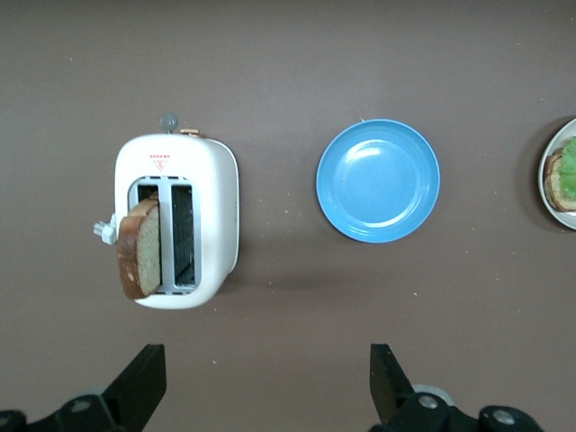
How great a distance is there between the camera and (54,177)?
0.579 metres

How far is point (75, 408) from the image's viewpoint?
0.101 m

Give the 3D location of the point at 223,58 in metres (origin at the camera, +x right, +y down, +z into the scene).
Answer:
(-0.107, -0.256, 0.552)

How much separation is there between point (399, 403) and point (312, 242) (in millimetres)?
486

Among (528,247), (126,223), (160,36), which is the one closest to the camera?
(126,223)

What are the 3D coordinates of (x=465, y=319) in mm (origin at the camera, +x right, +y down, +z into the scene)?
(313, 178, 620)

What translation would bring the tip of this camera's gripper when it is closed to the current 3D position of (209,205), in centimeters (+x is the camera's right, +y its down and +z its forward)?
(-9.0, -8.0, 26.1)

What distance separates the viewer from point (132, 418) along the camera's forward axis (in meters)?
0.119

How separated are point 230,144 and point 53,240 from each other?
13.77 inches

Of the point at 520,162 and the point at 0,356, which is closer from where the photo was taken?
the point at 520,162

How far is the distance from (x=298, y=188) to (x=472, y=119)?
0.307 m

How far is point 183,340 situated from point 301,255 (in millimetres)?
264

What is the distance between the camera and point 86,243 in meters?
0.596

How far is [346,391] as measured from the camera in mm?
639

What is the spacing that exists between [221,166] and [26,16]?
1.353 feet

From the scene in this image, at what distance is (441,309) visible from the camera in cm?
61.7

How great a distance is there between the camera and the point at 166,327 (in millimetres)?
620

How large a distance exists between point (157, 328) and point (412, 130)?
55.0 cm

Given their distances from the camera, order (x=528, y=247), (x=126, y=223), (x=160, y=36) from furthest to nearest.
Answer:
(x=528, y=247), (x=160, y=36), (x=126, y=223)

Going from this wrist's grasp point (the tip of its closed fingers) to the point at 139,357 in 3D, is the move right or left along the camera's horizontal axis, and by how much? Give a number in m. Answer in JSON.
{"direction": "left", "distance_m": 0.050}

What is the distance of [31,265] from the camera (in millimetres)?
601

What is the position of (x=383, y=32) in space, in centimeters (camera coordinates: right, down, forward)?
(14.7, -29.6, 54.7)

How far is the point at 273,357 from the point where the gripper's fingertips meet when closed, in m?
0.502

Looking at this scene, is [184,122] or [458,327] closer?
[184,122]

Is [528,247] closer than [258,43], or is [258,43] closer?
[258,43]

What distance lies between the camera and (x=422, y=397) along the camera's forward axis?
106mm

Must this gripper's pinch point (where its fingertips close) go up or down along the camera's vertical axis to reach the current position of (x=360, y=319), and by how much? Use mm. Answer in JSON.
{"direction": "down", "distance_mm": 116}
